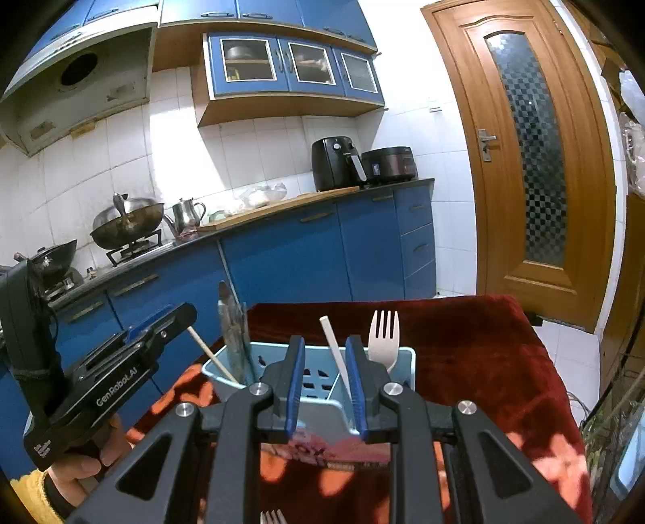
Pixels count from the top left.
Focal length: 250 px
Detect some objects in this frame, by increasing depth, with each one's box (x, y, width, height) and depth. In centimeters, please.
- light blue plastic basket: [202, 342, 214, 103], 15.6 cm
- silver fork: [368, 310, 31, 62], 19.5 cm
- white plastic stick: [319, 316, 32, 83], 20.6 cm
- metal wok: [91, 194, 73, 56], 56.7 cm
- wooden cutting board: [197, 186, 163, 47], 82.5 cm
- clear plastic bag: [221, 198, 26, 20], 89.6 cm
- silver metal kettle: [164, 199, 42, 38], 93.4 cm
- clear plastic bag: [239, 183, 48, 26], 93.4 cm
- black air fryer: [312, 136, 55, 55], 111.5 cm
- black air fryer: [362, 146, 56, 38], 121.3 cm

